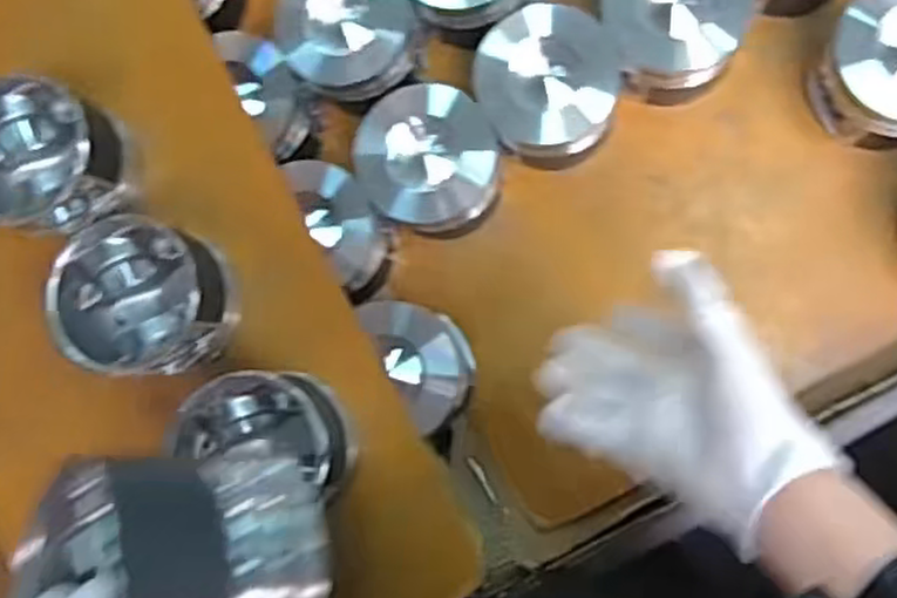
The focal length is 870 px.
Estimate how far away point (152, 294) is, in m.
0.61
